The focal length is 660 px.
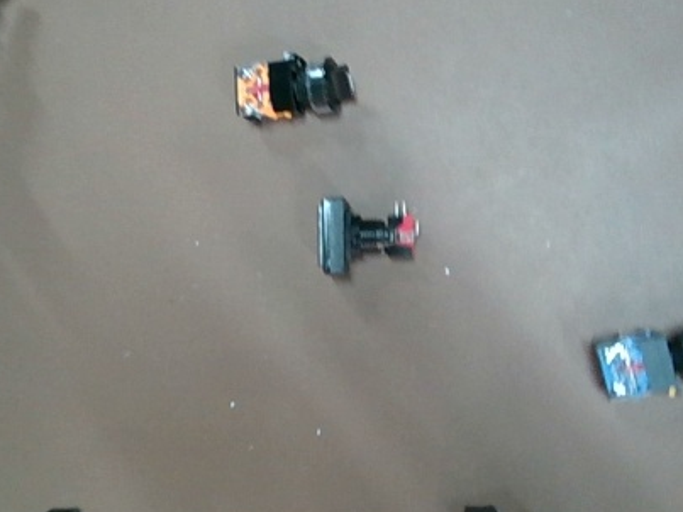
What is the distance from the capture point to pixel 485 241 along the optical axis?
436 millimetres

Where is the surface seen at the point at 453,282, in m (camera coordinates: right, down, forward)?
(0.074, 0.018, 0.440)

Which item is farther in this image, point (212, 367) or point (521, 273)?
point (212, 367)

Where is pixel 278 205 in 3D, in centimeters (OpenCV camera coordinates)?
(-4.5, -3.5, 46.8)

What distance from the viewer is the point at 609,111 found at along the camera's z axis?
1.373ft

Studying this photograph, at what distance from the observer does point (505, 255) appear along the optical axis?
1.420 ft

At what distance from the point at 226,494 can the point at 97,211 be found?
23.7 centimetres

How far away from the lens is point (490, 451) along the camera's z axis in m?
0.44

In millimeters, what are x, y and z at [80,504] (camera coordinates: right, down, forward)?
(-210, 200, 508)

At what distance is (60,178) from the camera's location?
1.665ft

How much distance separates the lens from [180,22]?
48.3cm

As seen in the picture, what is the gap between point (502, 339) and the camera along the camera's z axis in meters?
0.43

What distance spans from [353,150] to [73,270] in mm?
239

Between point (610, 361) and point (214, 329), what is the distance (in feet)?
0.88

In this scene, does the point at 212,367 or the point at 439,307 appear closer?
the point at 439,307

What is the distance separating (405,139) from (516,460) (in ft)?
0.74

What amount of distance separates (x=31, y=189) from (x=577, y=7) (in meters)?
0.42

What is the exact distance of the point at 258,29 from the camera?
0.47 m

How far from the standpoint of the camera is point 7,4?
516mm

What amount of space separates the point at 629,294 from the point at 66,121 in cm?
42.4
